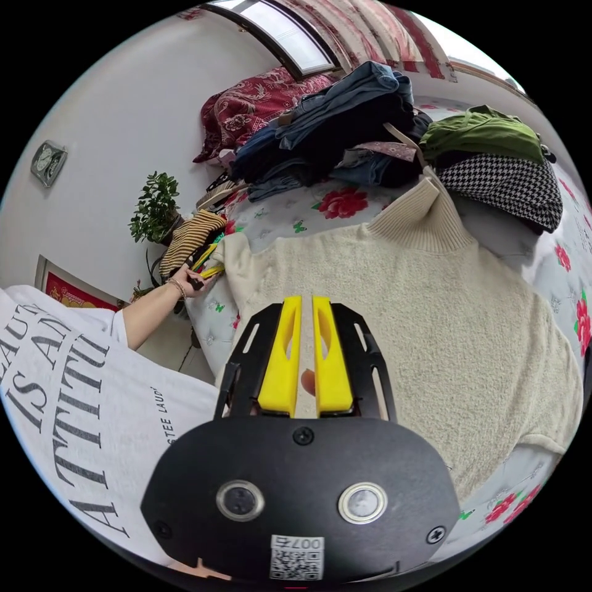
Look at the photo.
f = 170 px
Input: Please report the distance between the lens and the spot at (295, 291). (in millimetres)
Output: roughly 361 millimetres
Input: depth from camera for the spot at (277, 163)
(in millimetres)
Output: roughly 520 millimetres
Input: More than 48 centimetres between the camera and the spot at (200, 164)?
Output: yes
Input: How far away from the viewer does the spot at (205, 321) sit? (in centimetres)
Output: roughly 51 centimetres
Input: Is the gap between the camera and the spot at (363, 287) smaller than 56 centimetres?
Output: yes
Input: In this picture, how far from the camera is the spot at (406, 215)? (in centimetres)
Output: roughly 27 centimetres
